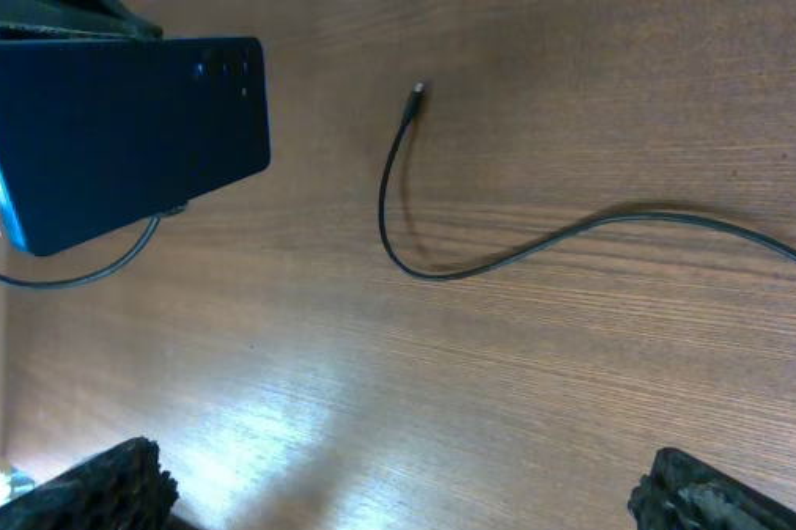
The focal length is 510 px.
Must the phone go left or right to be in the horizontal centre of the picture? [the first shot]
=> Right
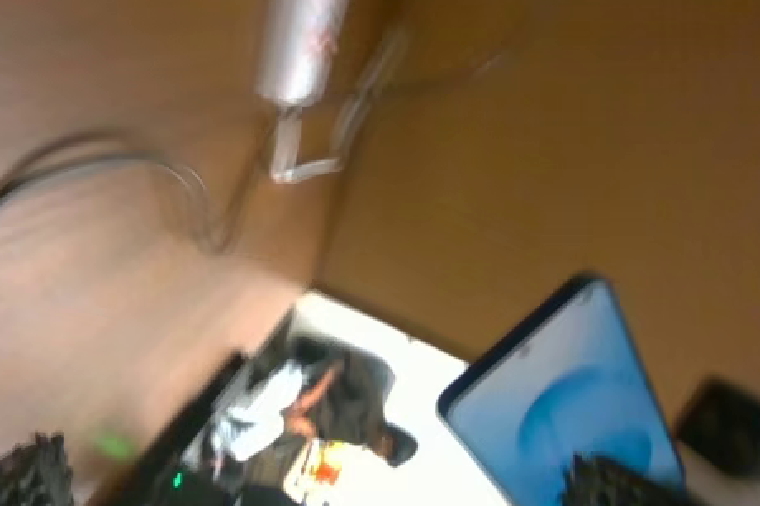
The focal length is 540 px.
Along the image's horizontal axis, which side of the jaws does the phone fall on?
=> Right
